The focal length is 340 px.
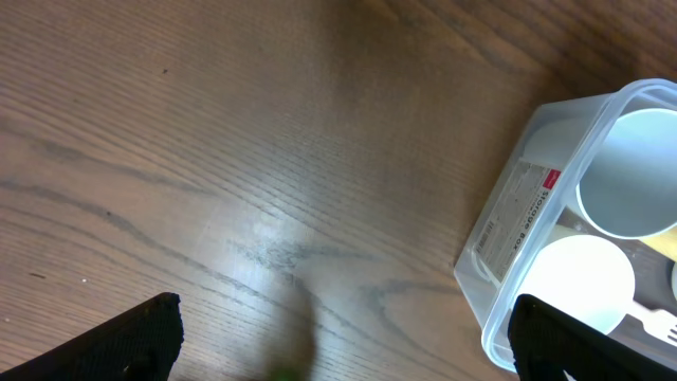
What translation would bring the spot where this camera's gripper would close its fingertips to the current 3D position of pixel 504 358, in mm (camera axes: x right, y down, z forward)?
(102, 70, 116)

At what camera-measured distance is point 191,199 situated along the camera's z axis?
0.29 m

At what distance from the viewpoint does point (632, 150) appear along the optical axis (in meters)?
0.22

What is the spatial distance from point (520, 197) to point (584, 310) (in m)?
0.08

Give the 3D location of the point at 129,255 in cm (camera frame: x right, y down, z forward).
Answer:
(-18.5, 5.6, 29.7)

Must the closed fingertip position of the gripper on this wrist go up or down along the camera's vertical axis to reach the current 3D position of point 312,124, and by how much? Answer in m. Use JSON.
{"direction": "up", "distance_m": 0.087}

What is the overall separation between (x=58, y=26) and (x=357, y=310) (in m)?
0.33

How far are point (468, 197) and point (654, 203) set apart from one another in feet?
0.39

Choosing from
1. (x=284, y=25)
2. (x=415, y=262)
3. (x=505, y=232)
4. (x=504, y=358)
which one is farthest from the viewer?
(x=415, y=262)

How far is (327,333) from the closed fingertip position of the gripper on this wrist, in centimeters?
24.4

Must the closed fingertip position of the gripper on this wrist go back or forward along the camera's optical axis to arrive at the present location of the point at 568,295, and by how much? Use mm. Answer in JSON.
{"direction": "forward", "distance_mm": 120}

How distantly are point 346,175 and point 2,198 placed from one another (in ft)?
0.94

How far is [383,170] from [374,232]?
0.05m

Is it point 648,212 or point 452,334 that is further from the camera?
point 452,334

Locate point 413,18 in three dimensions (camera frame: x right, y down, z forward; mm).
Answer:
(54, -129, 256)

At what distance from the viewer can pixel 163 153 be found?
0.909ft

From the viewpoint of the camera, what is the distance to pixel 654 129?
19.9cm

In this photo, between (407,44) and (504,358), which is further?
(407,44)

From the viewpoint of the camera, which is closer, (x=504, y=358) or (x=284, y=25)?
(x=504, y=358)

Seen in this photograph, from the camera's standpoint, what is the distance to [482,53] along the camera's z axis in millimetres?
262

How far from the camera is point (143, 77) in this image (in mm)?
263

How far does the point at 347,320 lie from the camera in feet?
1.03

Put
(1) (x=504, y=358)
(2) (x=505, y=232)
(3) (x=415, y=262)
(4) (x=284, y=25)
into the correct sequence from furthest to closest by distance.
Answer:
(3) (x=415, y=262), (4) (x=284, y=25), (2) (x=505, y=232), (1) (x=504, y=358)

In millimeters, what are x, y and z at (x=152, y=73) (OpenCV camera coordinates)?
(-145, -91, 263)

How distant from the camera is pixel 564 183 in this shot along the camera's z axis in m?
0.19

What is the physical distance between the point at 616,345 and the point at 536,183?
17.4cm

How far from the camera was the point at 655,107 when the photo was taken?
18.7 cm
